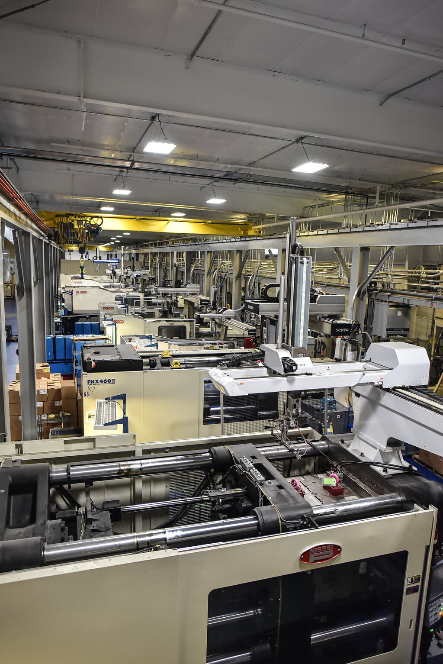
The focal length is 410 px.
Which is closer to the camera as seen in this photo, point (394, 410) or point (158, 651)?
point (158, 651)

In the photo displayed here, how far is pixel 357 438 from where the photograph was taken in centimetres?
269

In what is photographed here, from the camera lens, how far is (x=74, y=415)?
504cm

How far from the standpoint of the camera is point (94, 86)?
3412mm

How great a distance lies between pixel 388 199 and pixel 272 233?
503cm

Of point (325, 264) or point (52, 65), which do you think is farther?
point (325, 264)

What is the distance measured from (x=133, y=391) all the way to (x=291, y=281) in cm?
239

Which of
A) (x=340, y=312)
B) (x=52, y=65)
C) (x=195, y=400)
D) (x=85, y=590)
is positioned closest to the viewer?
(x=85, y=590)

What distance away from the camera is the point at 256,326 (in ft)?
20.2

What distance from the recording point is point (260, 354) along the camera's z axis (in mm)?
2971

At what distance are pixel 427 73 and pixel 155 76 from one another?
2.47 m

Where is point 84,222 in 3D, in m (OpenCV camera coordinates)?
(-3.69, -2.95, 10.88)

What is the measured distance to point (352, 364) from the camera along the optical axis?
248 cm

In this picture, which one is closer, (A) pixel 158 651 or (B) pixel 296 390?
(A) pixel 158 651

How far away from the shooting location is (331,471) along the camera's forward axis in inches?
95.4

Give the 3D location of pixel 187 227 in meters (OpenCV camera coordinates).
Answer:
(-1.00, -3.10, 11.95)

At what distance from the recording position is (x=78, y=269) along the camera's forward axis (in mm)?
24016

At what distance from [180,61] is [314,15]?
1.24 m

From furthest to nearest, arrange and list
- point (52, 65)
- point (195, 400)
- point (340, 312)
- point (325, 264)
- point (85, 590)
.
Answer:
point (325, 264) > point (340, 312) > point (195, 400) > point (52, 65) > point (85, 590)

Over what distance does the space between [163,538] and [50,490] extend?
0.81m

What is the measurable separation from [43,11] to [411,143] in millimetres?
3751

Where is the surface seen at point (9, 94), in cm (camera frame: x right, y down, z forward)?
(-213, -238, 407)

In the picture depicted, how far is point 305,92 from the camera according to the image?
402 cm
